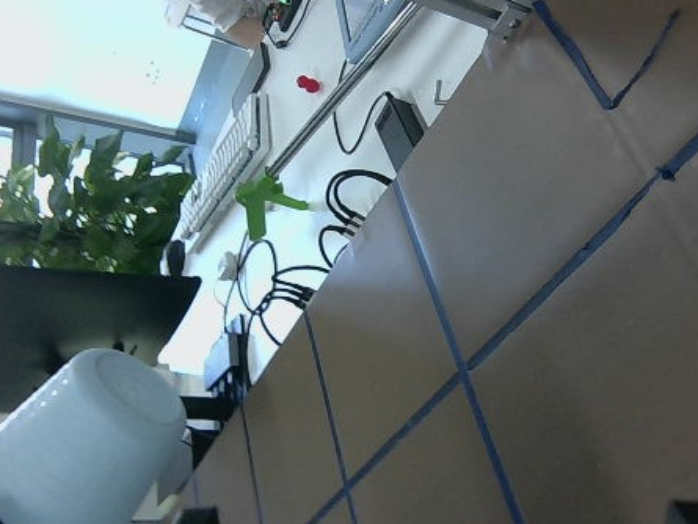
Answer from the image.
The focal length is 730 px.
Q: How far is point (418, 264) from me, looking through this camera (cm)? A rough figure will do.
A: 73 centimeters.
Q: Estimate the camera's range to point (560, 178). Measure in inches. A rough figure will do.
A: 22 inches.
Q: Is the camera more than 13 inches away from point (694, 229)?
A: Yep.
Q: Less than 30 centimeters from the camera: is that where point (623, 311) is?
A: Nope.
